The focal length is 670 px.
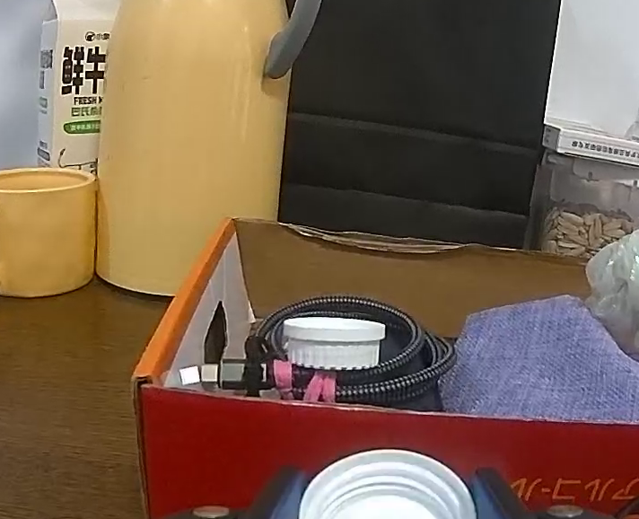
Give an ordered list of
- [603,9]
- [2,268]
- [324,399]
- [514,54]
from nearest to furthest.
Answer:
[324,399], [2,268], [514,54], [603,9]

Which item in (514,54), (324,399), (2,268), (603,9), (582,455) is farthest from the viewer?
(603,9)

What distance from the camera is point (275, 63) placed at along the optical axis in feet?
1.434

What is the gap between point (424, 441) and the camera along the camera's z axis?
193mm

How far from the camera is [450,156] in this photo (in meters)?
0.581

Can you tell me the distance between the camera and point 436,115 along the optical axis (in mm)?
575

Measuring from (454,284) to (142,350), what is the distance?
7.71 inches

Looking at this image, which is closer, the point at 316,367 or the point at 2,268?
the point at 316,367

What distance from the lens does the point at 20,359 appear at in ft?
1.163

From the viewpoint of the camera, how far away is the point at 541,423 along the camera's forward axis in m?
0.191

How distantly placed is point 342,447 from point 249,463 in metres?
0.029

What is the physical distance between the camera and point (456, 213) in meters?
0.591

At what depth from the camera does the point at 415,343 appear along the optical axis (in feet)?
0.959

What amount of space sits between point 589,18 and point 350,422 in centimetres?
61.4

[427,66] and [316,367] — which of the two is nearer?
[316,367]

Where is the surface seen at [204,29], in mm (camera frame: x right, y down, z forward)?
(-79, -154, 426)

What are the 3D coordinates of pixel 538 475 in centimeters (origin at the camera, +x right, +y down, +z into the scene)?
(6.9, 6.8, 19.8)

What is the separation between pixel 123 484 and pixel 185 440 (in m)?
0.083

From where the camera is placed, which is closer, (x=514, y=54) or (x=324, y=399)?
(x=324, y=399)

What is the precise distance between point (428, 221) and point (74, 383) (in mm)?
358

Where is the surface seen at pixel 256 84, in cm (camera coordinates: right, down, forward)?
(-4.4, -11.9, 44.7)

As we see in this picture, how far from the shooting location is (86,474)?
0.260m

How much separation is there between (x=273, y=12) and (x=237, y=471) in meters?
0.342
